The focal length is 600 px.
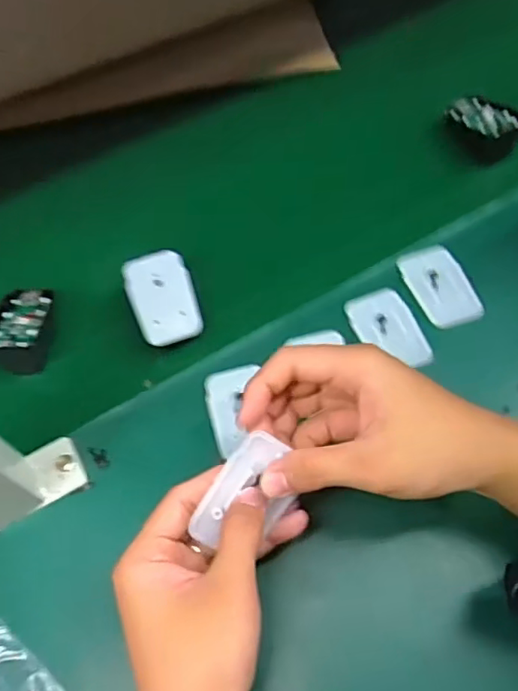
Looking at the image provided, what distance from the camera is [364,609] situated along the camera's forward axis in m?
0.37

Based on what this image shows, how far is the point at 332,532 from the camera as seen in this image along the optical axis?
0.39 m

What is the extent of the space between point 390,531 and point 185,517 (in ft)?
0.49

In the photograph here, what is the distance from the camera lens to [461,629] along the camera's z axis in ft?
1.17

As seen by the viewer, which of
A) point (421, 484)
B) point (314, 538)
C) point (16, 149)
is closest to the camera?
point (421, 484)

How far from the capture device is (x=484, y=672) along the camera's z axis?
344 millimetres

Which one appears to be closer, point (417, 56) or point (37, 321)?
point (37, 321)

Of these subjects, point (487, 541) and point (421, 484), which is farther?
point (487, 541)

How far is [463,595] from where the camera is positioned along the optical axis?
36.4 centimetres

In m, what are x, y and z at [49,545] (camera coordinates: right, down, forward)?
(-0.140, 0.134, 0.401)

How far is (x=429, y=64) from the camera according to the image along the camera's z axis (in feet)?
2.00

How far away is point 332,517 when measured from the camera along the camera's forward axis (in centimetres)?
39.8

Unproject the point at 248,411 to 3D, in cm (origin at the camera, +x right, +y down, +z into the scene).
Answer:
(-0.6, 3.6, 32.5)

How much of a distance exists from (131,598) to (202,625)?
4.0 centimetres

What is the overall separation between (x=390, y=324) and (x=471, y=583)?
0.19 meters

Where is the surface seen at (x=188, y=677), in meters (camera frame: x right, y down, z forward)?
(-0.032, 0.150, 0.271)

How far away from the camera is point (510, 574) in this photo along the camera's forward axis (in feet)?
1.05

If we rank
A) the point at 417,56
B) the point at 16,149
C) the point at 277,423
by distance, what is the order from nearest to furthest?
the point at 277,423
the point at 417,56
the point at 16,149

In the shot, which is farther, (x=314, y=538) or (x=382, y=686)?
(x=314, y=538)

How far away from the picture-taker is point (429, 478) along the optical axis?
30.8 cm

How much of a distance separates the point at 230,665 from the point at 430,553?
0.17 m

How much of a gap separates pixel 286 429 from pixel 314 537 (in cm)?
9.0

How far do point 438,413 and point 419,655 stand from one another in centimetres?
15.7
